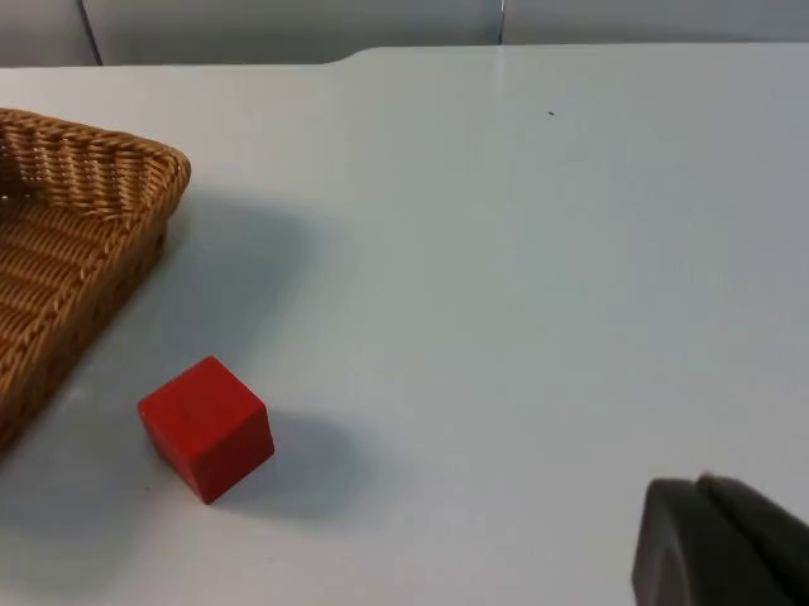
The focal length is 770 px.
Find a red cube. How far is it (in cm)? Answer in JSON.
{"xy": [206, 423], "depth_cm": 41.4}
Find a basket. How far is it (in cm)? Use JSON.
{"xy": [91, 195], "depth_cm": 58.4}
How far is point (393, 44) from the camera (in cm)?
79.3
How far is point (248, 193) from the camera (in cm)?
61.7
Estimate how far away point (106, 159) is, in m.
0.563
